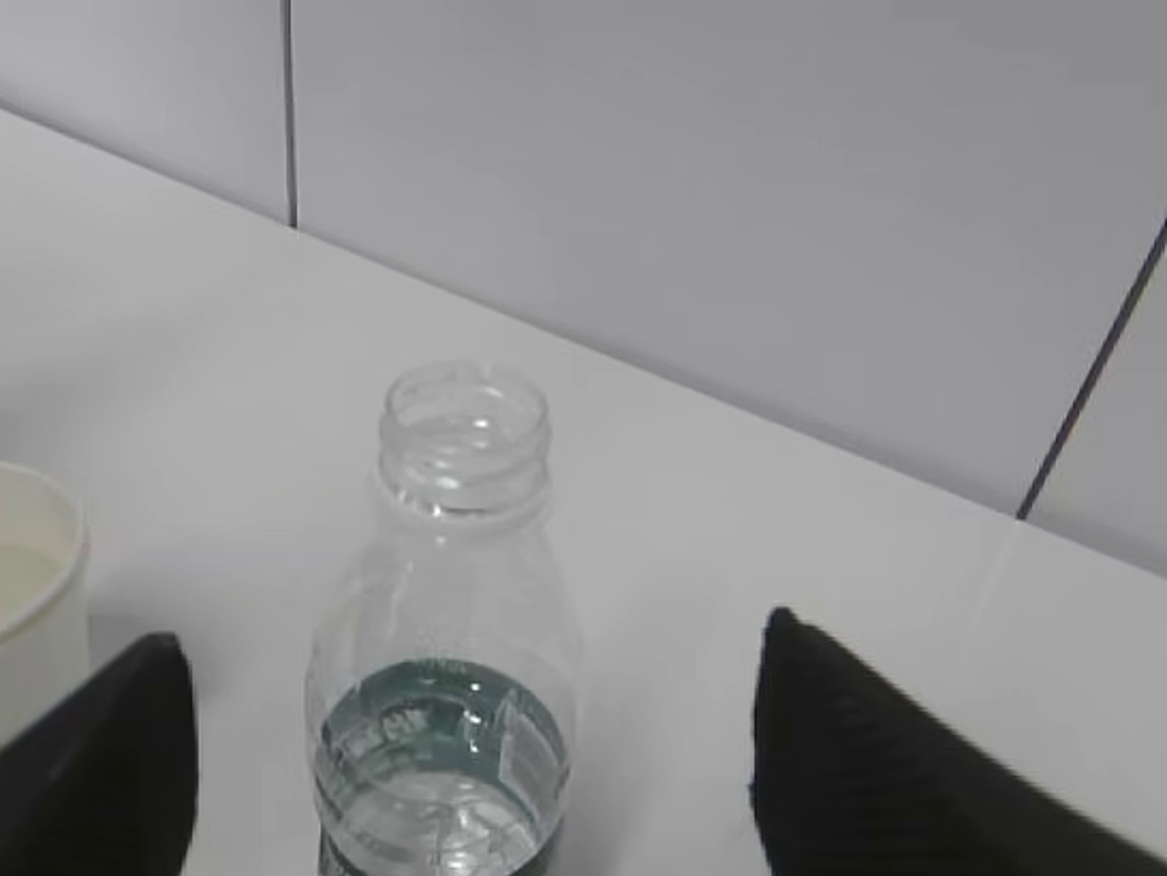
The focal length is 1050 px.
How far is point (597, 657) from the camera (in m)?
0.372
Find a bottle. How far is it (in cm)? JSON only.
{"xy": [443, 704], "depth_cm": 20.7}
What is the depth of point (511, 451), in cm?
17.5
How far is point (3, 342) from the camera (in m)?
0.508
